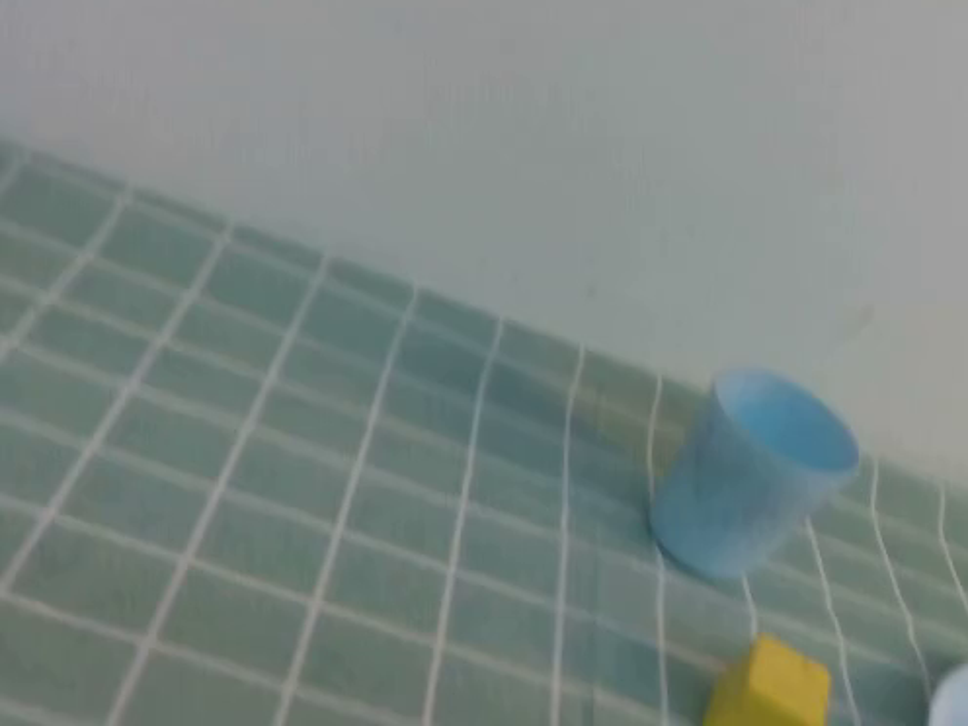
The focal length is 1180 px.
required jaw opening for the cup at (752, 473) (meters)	0.062
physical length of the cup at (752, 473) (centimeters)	10.1
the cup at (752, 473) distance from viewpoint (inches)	19.7
